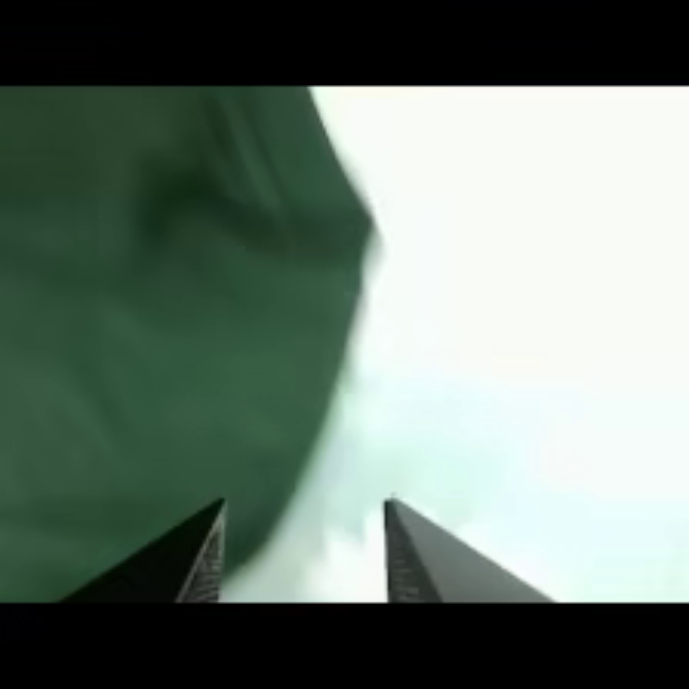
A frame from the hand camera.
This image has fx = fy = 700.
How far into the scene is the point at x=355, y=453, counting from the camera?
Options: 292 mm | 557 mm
292 mm
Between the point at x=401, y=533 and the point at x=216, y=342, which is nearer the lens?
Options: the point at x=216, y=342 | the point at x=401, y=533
the point at x=401, y=533
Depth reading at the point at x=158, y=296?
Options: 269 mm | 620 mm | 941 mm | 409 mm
269 mm
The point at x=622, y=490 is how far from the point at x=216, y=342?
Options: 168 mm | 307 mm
168 mm
